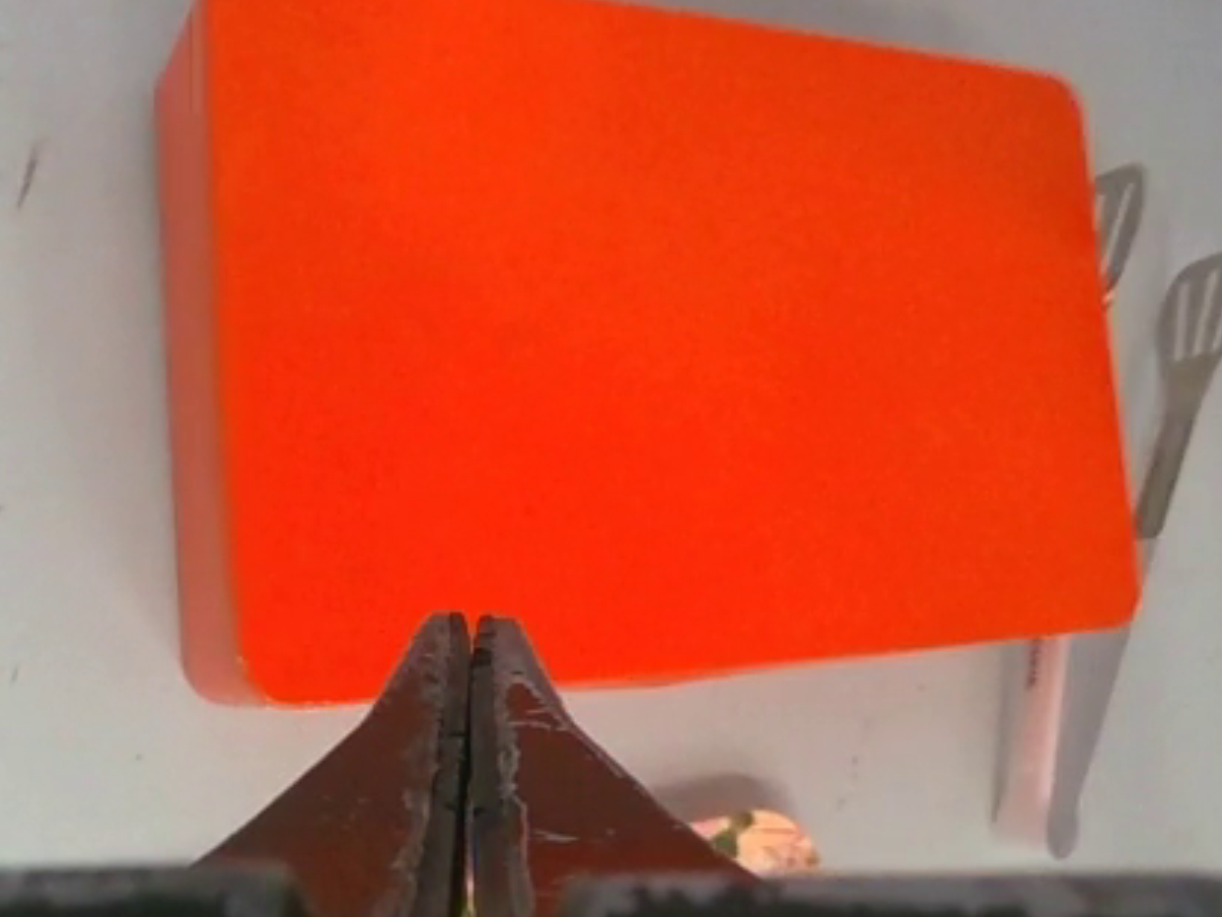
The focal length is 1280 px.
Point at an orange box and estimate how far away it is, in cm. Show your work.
Location: (640, 374)
Endpoints: (629, 6), (662, 680)
Size in pixels = √((662 − 629)² + (680 − 6)²) = 675 px
Physical size ≈ 20.1 cm
Depth = focal length × physical size ÷ size in pixels = 1280 × 20.1 ÷ 675 = 38.1 cm
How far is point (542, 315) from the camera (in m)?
0.353
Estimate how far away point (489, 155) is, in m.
0.355
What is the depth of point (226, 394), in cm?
31.3
